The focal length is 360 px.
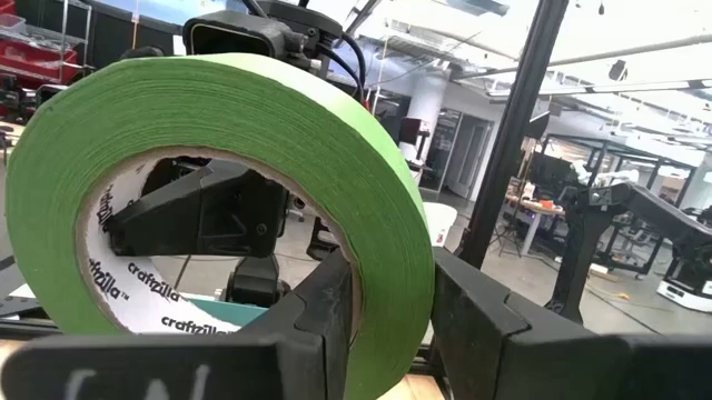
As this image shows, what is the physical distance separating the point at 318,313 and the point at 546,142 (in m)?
5.50

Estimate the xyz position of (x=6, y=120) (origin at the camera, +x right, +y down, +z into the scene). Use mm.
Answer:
(-1922, -452, 1944)

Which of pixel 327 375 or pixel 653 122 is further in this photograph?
pixel 653 122

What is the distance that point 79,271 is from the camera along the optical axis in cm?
10.2

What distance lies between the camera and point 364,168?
8.6 centimetres

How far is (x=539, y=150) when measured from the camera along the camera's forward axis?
4.93m

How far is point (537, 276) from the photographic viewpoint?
4.04 m

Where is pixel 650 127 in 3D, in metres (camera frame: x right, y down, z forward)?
(3.602, -0.945, 4.408)

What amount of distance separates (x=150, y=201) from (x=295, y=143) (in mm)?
69

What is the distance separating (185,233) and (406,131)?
12.759 ft

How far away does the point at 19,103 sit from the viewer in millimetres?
1981

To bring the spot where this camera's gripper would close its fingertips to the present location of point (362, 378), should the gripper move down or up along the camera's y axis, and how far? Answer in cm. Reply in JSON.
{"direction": "down", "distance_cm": 3.4}

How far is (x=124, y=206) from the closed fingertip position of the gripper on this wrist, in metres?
0.09

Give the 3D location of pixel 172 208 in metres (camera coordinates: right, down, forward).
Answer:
(-0.066, 0.002, 0.127)

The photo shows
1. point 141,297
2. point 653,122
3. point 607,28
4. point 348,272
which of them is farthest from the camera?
point 653,122

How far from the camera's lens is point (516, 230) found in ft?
16.22

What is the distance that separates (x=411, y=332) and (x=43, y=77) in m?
4.96

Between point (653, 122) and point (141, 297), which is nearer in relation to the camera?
point (141, 297)

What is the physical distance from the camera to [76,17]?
383.5 centimetres

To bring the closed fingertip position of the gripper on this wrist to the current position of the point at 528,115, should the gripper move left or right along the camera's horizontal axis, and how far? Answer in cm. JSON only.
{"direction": "right", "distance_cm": 26.7}

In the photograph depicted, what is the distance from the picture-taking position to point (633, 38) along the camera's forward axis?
3.47 metres

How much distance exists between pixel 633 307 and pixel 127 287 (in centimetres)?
516.7

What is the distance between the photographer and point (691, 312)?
441.3 centimetres

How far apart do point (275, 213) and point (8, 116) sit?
265.7cm

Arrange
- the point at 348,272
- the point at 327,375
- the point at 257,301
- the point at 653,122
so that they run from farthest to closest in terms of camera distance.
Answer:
the point at 653,122
the point at 257,301
the point at 348,272
the point at 327,375

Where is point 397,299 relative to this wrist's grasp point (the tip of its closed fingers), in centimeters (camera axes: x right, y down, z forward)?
(0.0, 0.7, -1.2)

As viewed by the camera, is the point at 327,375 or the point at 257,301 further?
the point at 257,301
